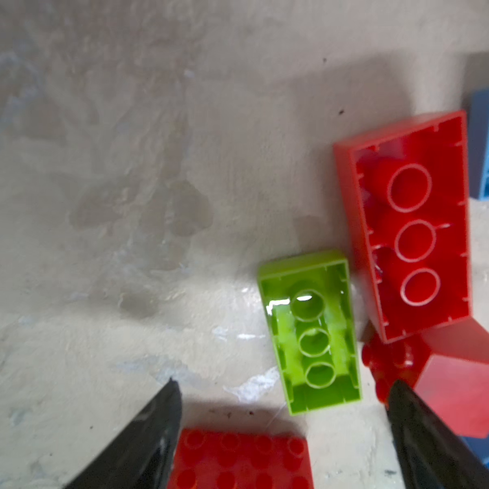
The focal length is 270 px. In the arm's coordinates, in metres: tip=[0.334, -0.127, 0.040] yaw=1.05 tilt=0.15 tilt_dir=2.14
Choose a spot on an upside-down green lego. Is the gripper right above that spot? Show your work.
Upside-down green lego: pixel (311, 330)
Where the gripper would land: (279, 360)
Error right in the image ~ 0.012 m
Error up in the image ~ 0.013 m
Image right, in the arm's axes = (cos(yaw), sin(yaw)) = (cos(1.05), sin(1.05)) = (0.498, 0.867)
Image up, in the arm's axes = (-sin(yaw), cos(yaw)) = (-0.867, 0.498)
Move = error right * image right + error up * image up = 0.012 * (0.498, 0.867) + 0.013 * (-0.867, 0.498) = (-0.005, 0.017) m
Target = tip + move = (0.334, -0.127) + (-0.005, 0.017) = (0.329, -0.110) m
Distance to move = sqrt((-0.005)**2 + 0.017**2) = 0.018 m
Lined up (within 0.02 m)? 0.018 < 0.02, so yes
